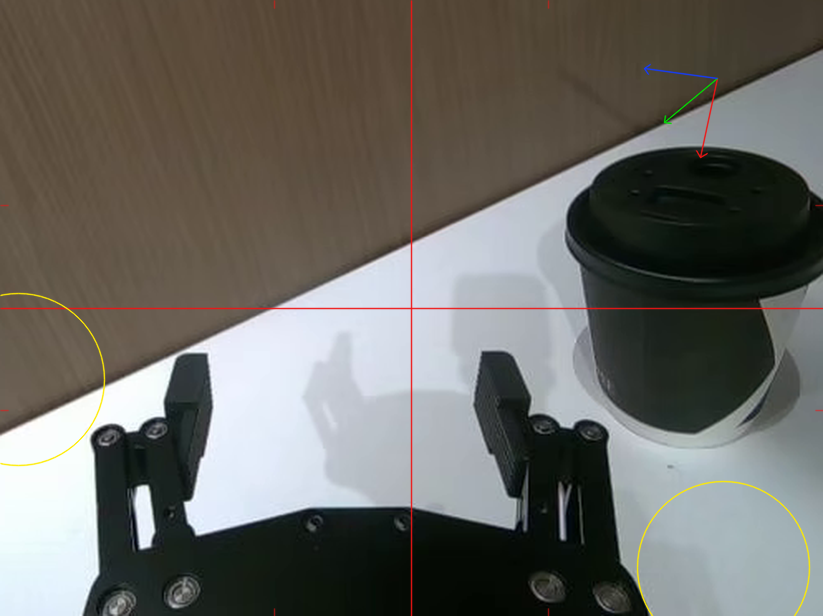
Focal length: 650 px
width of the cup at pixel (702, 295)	0.087 metres.
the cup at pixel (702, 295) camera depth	0.216 metres.
